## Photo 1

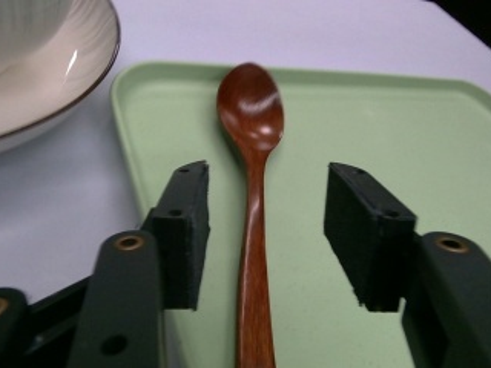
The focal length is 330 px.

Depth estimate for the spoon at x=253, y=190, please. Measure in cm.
From the lens, the spoon at x=253, y=190 is about 16.4 centimeters away.

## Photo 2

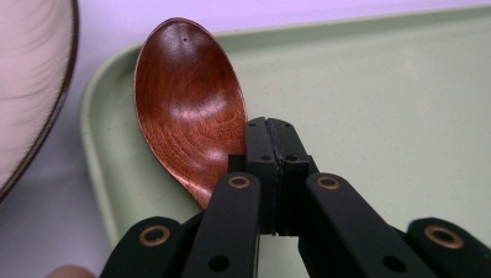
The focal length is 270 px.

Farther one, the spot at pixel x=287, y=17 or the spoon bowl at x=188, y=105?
Between the spot at pixel x=287, y=17 and the spoon bowl at x=188, y=105, the object deeper in the scene is the spot at pixel x=287, y=17.

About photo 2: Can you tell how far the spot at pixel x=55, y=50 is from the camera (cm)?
From the lens, the spot at pixel x=55, y=50 is about 8.4 centimeters away.

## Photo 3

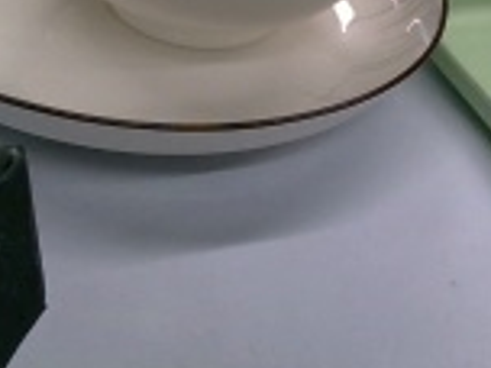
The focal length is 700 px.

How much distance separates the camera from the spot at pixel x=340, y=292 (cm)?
The depth of the spot at pixel x=340, y=292 is 17.4 centimeters.

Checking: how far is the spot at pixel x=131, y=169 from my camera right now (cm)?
From the viewpoint of this photo, the spot at pixel x=131, y=169 is 19.3 centimeters away.

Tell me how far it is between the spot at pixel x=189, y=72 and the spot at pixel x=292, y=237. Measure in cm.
The spot at pixel x=189, y=72 and the spot at pixel x=292, y=237 sit about 6.3 centimeters from each other.

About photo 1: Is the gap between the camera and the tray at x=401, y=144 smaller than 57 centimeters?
Yes.

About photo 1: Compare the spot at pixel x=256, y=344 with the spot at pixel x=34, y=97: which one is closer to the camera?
Comparing the spot at pixel x=256, y=344 with the spot at pixel x=34, y=97, the nearer to the camera is the spot at pixel x=256, y=344.

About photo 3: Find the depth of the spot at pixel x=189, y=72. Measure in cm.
The z-distance from the camera to the spot at pixel x=189, y=72 is 21.4 centimeters.

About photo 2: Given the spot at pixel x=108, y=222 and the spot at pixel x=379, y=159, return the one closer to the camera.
Of the spot at pixel x=108, y=222 and the spot at pixel x=379, y=159, the lower depth value goes to the spot at pixel x=108, y=222.

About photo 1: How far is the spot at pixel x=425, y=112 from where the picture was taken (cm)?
Measured from the camera, the spot at pixel x=425, y=112 is 29.6 centimeters away.

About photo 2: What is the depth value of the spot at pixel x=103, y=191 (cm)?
The spot at pixel x=103, y=191 has a depth from the camera of 8.0 centimeters.

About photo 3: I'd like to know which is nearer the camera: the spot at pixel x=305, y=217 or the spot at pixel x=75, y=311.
Out of the spot at pixel x=305, y=217 and the spot at pixel x=75, y=311, closest to the camera is the spot at pixel x=75, y=311.

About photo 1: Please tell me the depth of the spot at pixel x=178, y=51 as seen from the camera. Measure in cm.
The spot at pixel x=178, y=51 has a depth from the camera of 22.8 centimeters.

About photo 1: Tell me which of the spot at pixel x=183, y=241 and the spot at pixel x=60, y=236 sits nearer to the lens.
Between the spot at pixel x=183, y=241 and the spot at pixel x=60, y=236, the one closer to the camera is the spot at pixel x=183, y=241.

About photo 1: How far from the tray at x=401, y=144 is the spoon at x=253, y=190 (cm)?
The spoon at x=253, y=190 and the tray at x=401, y=144 are 14.3 centimeters apart.

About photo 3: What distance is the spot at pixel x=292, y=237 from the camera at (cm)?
The spot at pixel x=292, y=237 is at a depth of 18.4 centimeters.

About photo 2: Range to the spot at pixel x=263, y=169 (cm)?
The z-distance from the camera to the spot at pixel x=263, y=169 is 7.7 centimeters.

